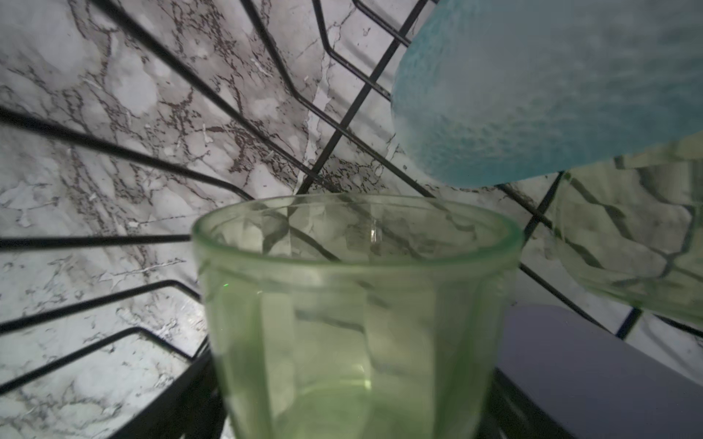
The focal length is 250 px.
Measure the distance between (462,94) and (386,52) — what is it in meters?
0.086

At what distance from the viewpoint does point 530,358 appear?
0.102m

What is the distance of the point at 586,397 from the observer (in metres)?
0.083

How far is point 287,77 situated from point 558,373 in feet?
0.576

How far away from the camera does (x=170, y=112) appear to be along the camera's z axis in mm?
134

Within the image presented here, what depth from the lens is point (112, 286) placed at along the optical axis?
136 mm

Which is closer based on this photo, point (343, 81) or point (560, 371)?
point (560, 371)

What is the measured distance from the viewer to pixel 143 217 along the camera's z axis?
0.443ft

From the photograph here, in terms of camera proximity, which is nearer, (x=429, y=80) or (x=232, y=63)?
(x=429, y=80)

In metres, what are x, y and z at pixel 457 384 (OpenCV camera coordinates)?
(0.031, 0.043, 0.065)

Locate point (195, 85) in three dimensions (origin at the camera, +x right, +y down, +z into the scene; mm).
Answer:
(-79, -64, 134)

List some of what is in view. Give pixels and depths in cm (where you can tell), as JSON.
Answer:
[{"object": "shorter clear green cup", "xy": [357, 304]}, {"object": "textured light blue cup", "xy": [551, 94], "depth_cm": 5.5}]

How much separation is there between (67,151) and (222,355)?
146mm

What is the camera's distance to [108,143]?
0.132m

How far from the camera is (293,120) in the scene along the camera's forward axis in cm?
13.9

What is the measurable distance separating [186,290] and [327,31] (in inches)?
6.22

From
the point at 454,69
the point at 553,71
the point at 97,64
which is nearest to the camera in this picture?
the point at 553,71

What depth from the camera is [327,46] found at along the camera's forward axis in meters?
0.139
